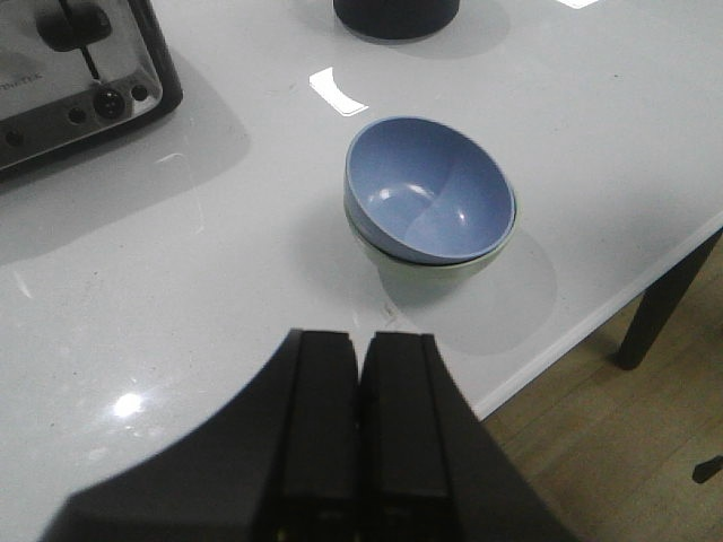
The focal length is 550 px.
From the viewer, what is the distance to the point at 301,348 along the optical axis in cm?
10.7

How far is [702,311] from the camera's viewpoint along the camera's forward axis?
1344 mm

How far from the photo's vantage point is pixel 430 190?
475 millimetres

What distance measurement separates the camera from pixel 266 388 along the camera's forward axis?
9.0cm

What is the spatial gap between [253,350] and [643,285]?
31.0 centimetres

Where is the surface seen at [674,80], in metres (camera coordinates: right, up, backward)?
(0.342, 0.181, -0.612)

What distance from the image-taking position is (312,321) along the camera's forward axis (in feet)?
1.402

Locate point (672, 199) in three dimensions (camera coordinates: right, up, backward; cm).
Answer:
(27.9, 4.2, -50.2)

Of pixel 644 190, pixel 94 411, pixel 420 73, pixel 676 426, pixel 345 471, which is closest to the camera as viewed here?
pixel 345 471

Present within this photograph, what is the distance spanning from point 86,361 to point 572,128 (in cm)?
48.9

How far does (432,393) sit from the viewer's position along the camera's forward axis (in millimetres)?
93

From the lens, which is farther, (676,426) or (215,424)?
(676,426)

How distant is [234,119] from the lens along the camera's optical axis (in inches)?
23.07

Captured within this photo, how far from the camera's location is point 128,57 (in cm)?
51.2

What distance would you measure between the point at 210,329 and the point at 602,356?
43.04 inches

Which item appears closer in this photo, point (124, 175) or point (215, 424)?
point (215, 424)

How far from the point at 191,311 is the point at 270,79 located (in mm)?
311

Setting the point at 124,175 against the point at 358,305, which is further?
the point at 124,175

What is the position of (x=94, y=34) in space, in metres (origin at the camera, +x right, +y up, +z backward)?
(-0.223, 0.176, -0.466)

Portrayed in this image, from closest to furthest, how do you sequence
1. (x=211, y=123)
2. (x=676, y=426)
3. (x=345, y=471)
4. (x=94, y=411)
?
(x=345, y=471) → (x=94, y=411) → (x=211, y=123) → (x=676, y=426)

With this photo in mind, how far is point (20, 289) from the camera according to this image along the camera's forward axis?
452mm

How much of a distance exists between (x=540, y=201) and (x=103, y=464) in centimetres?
40.2

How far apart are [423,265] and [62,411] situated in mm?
269
